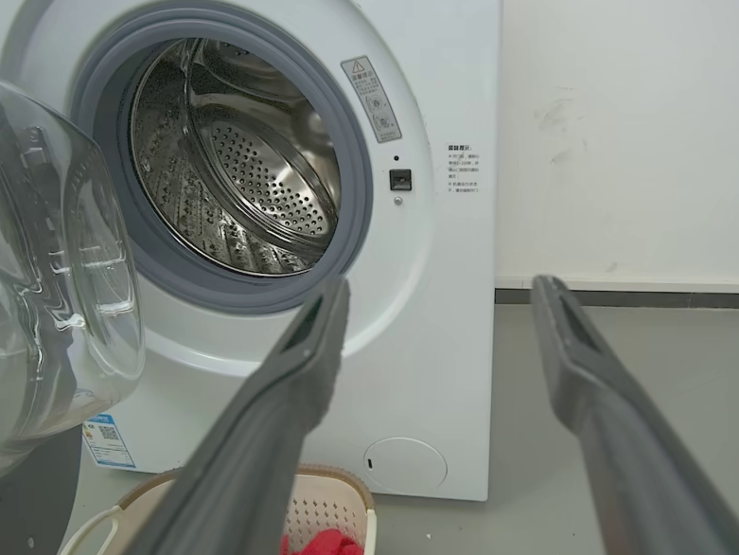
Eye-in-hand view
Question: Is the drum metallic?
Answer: Yes, shiny metal.

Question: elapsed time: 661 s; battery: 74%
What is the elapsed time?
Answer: The elapsed time is 661 s.

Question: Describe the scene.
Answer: A white front-loading washing machine stands open against a pale wall on a grey floor, showing its metal drum. A light-coloured basket with something red inside sits in front of it. Two grey gripper fingers reach in from the bottom of the view.

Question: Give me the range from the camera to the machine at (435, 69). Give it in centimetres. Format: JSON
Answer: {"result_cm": 40.8}

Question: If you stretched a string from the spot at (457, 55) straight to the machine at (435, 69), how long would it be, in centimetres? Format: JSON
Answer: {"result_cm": 2.3}

